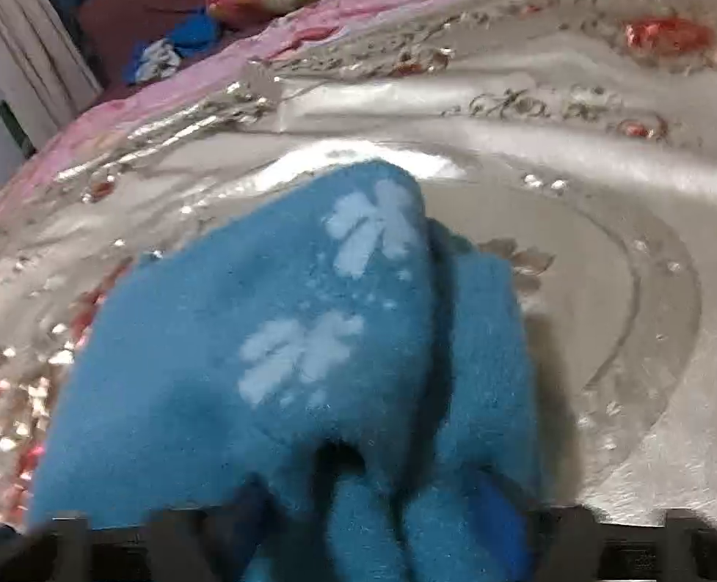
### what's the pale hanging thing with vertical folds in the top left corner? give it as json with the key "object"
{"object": "curtain"}

### The spot at [255, 245] and the spot at [679, 245]: which of them is farther from the lens?
The spot at [679, 245].

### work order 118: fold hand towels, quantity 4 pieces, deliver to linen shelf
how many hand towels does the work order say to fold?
4 pieces

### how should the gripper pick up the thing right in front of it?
pinch it gently through several layers so it doesn't come unfolded, and lift it slowly.

### Distance from camera to the spot at [203, 6] minus distance to the spot at [570, 339]: what is it (cm)?
Around 142.6 cm.

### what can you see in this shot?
a folded teal cloth item, a shiny patterned bedspread, some pink fabric, a bright blue cloth in the background, a pale curtain and dark gripper tips.

### farther from camera: the spot at [166, 399] than the bedspread near [705, 319]? Reply YES or NO.
NO.

### how about the spot at [0, 80], is it farther than 300 cm from the camera
Reply YES or NO.
NO.

